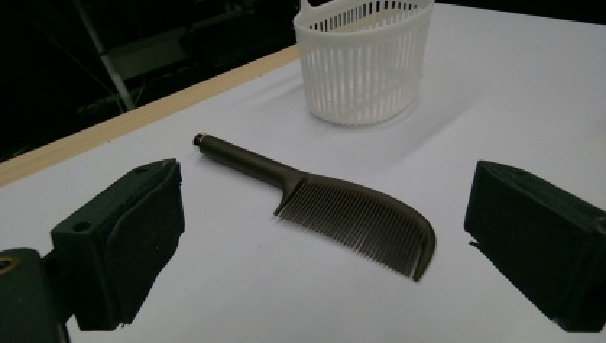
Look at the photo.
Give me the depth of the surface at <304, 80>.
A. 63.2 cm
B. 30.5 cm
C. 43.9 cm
B
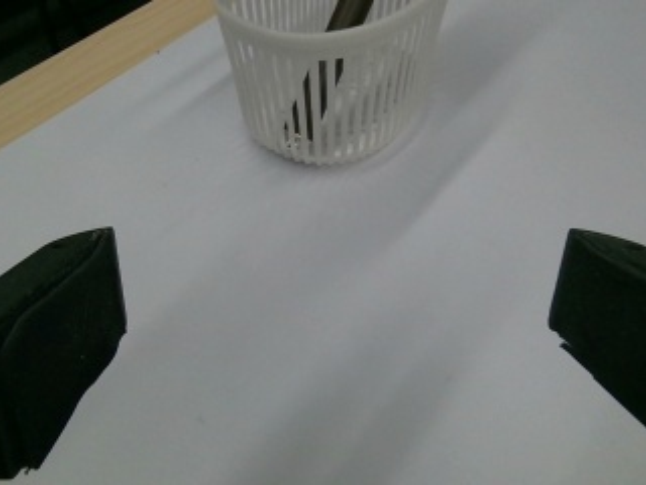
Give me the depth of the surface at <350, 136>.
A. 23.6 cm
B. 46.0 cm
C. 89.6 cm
A
